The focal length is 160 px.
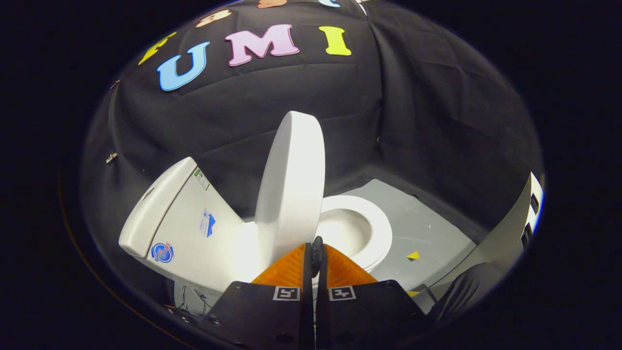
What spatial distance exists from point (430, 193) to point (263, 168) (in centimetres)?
126.8

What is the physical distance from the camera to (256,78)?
1.929ft

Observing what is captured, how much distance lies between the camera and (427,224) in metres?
0.787

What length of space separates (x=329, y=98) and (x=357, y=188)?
810mm

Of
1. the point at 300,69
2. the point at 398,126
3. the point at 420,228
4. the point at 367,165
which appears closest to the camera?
the point at 300,69

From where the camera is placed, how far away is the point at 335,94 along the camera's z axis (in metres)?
0.794

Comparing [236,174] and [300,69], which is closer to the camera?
[300,69]

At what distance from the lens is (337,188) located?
128.1 cm

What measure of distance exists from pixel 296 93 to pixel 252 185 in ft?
2.333

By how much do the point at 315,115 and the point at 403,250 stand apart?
102.6 cm

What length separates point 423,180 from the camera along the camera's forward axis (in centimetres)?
100.8

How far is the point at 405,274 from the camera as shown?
1.767 feet

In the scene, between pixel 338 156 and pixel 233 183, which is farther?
pixel 338 156

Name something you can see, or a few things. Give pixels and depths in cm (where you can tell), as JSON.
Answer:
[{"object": "tank", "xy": [179, 218]}, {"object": "small yellow marker", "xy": [413, 255], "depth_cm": 63.0}, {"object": "grey floor", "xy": [427, 223], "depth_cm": 79.4}, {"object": "toilet lid", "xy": [291, 194]}]

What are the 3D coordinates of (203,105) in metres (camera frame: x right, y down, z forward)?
(-0.569, -0.420, 0.556)

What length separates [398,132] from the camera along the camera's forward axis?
972 millimetres

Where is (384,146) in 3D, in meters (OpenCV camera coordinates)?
(0.550, -0.279, 1.149)

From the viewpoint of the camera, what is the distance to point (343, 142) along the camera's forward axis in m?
1.042
